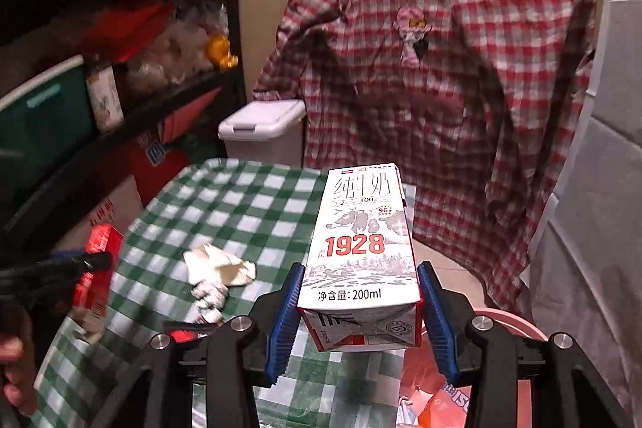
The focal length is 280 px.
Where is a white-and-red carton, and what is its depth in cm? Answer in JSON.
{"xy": [359, 295], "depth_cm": 9.7}
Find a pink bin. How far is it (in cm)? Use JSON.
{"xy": [419, 370], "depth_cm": 40.4}
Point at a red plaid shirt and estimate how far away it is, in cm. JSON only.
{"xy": [475, 120], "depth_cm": 55.1}
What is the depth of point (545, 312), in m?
0.366
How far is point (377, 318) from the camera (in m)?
0.097
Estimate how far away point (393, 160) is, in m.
0.825
